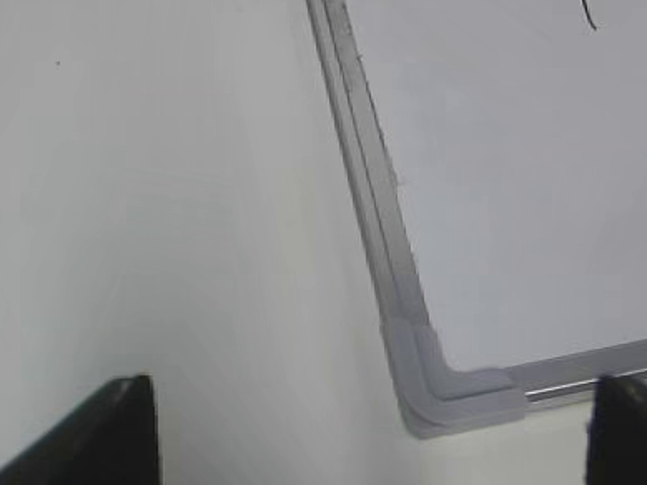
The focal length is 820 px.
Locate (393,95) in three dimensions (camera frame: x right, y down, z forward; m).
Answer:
(0.035, -0.073, 0.402)

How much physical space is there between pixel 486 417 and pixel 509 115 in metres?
0.15

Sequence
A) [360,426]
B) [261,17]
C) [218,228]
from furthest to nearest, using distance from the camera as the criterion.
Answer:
[261,17], [218,228], [360,426]

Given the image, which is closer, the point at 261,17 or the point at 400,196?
the point at 400,196

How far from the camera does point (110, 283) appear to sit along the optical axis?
0.37 meters

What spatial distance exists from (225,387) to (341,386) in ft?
0.16

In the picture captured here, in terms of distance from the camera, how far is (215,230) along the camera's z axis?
379 mm

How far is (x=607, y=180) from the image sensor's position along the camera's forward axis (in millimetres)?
370

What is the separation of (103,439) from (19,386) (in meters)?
0.27

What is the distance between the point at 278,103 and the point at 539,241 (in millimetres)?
146

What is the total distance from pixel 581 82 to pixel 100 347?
25.7cm

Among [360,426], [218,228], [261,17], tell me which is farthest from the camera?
[261,17]

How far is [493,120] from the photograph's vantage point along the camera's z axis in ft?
1.28

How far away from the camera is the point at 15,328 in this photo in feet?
1.20

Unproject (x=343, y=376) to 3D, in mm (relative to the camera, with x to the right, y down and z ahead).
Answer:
(8, 56, 342)

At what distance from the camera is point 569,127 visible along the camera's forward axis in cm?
38.5

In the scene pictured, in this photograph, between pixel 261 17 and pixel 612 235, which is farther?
pixel 261 17

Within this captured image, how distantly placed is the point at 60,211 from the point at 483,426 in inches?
8.54

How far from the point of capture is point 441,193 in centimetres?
37.5

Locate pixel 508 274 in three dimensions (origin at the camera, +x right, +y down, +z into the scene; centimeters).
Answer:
(8.0, 1.4, 35.3)

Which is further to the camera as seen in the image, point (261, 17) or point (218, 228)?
point (261, 17)

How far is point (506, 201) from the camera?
36.9cm

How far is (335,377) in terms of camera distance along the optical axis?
1.123ft
